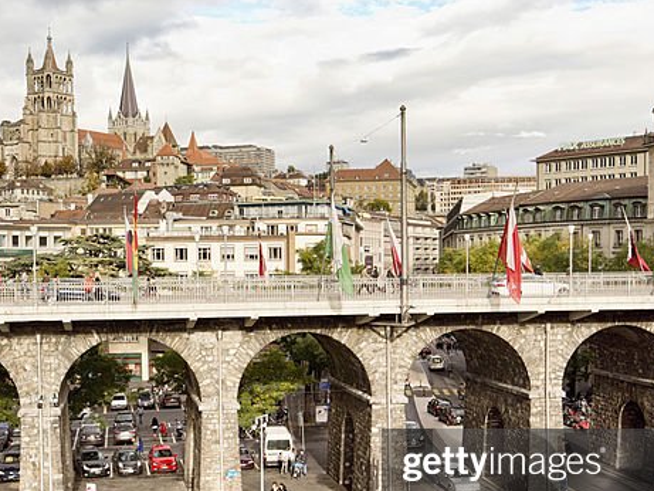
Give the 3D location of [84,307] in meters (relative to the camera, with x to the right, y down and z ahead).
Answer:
(-10.70, 2.71, 38.45)

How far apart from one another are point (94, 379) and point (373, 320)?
19.9 m

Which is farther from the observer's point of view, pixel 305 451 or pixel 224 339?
pixel 305 451

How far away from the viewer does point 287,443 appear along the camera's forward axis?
5826cm

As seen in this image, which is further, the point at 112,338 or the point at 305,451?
the point at 305,451

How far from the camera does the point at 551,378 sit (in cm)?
4601

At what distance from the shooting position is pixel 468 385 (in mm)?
55705

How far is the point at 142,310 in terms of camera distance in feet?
128

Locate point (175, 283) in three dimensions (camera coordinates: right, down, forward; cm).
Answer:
(-699, 173, 4048)

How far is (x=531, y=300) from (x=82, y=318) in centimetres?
2139

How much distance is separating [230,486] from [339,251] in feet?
40.6

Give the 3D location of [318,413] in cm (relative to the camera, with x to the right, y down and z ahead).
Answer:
(-79, 1445, 7595)

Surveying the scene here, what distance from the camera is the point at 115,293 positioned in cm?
3935

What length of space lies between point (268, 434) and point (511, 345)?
61.7 feet

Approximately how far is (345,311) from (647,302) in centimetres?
1508

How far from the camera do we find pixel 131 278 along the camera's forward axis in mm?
38640

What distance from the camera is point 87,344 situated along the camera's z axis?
39.8 metres

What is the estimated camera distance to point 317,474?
2143 inches

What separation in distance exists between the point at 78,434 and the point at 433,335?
121 ft

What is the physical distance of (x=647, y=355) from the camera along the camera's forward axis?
51010 millimetres
